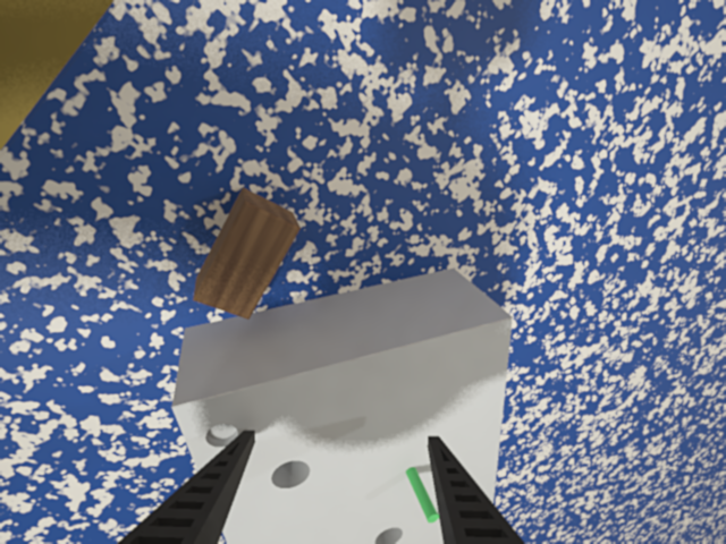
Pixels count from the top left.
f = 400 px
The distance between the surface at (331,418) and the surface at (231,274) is 7.6 cm.
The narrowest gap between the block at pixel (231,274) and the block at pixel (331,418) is 1.1 cm.
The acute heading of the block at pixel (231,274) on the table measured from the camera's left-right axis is 57°.
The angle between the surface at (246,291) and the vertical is 90°.
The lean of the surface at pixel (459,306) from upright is 0°.
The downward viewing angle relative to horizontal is 60°.
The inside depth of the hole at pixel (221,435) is 0.4 cm.
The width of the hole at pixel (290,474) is 1.8 cm.
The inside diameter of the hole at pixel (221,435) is 1.2 cm.
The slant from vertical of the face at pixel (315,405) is 90°.
